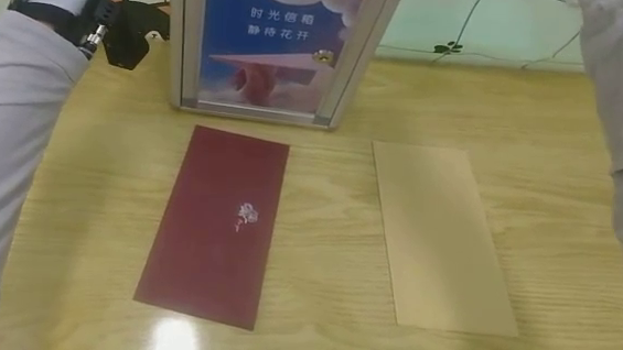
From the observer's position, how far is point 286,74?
526 mm

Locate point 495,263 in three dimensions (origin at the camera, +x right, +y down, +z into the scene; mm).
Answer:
(173, 91, 569)

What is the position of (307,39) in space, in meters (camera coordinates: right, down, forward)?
(-0.002, -0.139, 0.477)

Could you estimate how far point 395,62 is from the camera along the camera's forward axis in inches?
28.26

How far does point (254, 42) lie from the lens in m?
0.482

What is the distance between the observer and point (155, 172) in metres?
0.537

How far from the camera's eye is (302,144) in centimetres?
59.7

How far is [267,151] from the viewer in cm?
57.9

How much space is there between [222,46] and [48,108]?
0.229 meters

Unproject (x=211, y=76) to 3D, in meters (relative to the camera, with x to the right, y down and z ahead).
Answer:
(-0.103, -0.113, 0.530)

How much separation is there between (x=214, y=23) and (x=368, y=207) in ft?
0.861

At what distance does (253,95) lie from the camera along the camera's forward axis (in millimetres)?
557

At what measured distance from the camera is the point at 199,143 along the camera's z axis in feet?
1.865

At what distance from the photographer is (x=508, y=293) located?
1.821 ft
